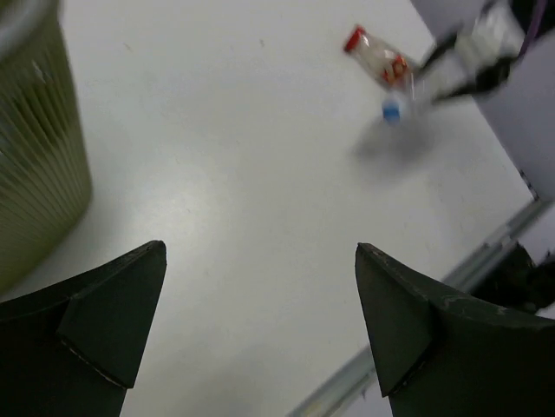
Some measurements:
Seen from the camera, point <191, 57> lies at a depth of 49.6 cm.
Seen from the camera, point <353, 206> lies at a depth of 52.7 cm.
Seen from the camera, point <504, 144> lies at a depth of 69.8 cm.
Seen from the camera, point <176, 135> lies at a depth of 45.9 cm.
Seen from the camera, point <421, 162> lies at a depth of 60.0 cm.
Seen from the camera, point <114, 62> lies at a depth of 45.4 cm.
